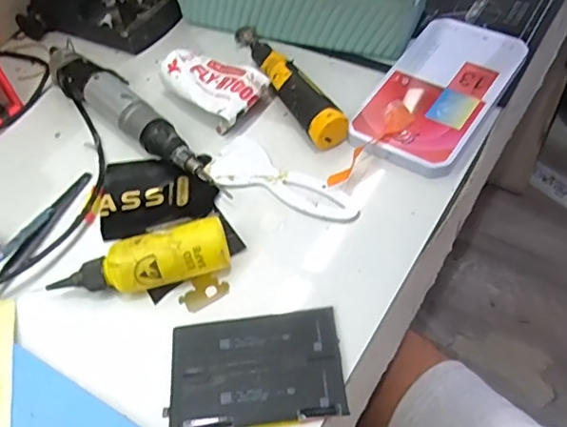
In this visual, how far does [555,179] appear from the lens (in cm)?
137.4

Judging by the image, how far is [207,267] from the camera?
14.30 inches

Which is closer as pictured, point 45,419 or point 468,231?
point 45,419

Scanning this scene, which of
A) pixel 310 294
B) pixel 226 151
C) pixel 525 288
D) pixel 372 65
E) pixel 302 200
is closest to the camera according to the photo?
pixel 310 294

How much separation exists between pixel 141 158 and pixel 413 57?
0.823ft

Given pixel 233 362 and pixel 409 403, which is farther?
pixel 409 403

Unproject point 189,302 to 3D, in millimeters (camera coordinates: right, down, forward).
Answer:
(-64, 60, 373)

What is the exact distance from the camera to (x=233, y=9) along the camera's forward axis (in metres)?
0.529

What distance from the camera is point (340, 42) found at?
1.667 ft

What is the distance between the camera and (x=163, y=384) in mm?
337

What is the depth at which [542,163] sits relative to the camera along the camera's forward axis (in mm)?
1380

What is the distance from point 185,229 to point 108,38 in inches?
11.51

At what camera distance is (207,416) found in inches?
12.63

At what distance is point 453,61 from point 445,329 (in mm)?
807

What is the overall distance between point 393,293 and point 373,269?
0.078 ft

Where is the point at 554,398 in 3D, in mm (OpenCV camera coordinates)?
(526, 360, 1068)

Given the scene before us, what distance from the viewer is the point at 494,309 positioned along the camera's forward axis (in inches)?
46.08

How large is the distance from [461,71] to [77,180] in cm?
33.0

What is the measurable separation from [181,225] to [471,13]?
361 mm

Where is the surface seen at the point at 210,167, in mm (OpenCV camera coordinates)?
(-59, -37, 442)

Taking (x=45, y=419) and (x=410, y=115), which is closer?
(x=45, y=419)

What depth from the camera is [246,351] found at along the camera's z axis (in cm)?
34.3

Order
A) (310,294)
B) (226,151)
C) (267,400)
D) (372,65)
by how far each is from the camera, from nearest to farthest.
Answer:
(267,400), (310,294), (226,151), (372,65)
